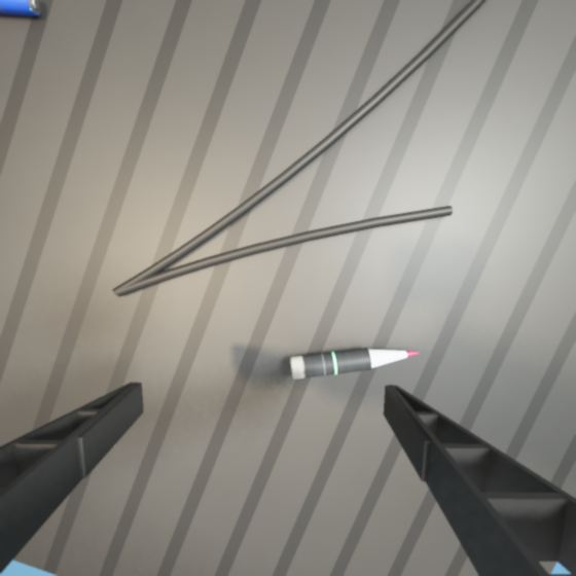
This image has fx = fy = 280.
1. How far from the camera would you say point (x=284, y=332) is (cm)? Answer in JSON.
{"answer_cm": 19.9}
2. From the camera, how far is point (x=61, y=323) (cm)? Answer in JSON.
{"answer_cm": 19.8}
3. please estimate depth for the marker near (x=344, y=361)
(in cm) Answer in JSON.
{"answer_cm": 18.6}
4. Depth to point (x=113, y=198), please. (in cm) Answer in JSON.
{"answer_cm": 19.0}
5. Give the depth of point (x=111, y=105) relative to the camera. (in cm) Answer in JSON.
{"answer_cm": 18.5}
6. Camera-to-point (x=314, y=354) range (cm)? Answer in JSON.
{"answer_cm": 19.3}
7. If you stretched a string from the marker near (x=344, y=361) straight to point (x=61, y=323), how long would it be (cm)? Answer in JSON.
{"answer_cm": 19.8}
